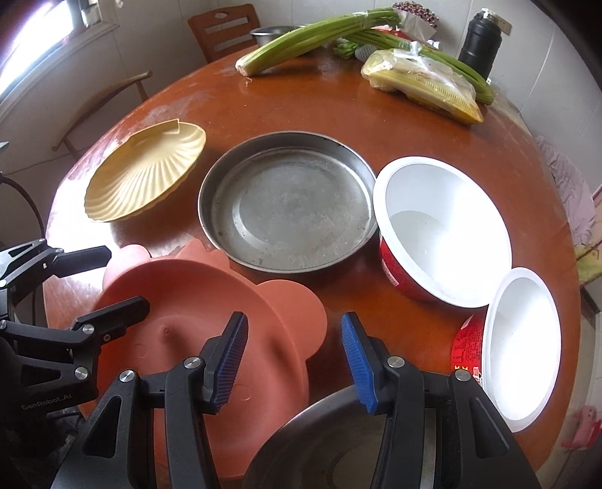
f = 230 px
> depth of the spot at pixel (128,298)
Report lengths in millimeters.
Roughly 129 mm
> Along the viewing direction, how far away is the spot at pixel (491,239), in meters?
Roughly 0.123 m
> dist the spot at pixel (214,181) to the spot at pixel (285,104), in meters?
Roughly 0.170 m
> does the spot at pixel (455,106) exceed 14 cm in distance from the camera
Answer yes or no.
Yes
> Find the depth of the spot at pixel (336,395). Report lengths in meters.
Roughly 0.087 m
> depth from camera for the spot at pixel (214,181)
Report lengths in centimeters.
Roughly 17.7 cm
